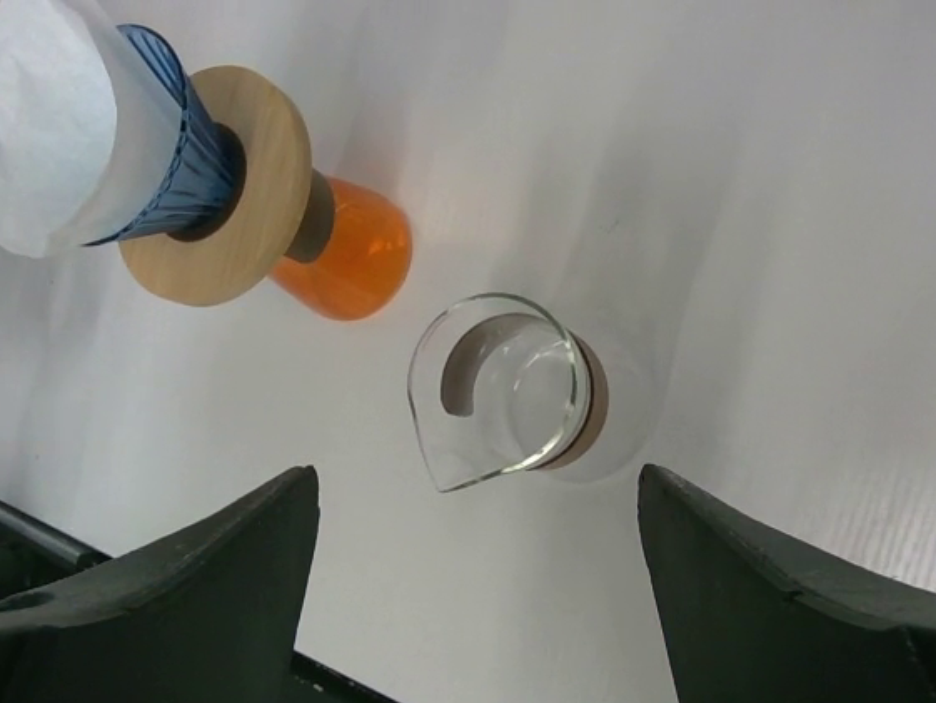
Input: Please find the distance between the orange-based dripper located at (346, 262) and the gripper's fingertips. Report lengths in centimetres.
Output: 26.8 centimetres away.
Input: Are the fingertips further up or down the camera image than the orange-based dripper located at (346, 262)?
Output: In the camera image, the fingertips appear further down.
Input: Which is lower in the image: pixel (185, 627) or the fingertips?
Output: In the image, pixel (185, 627) appears lower than the fingertips.
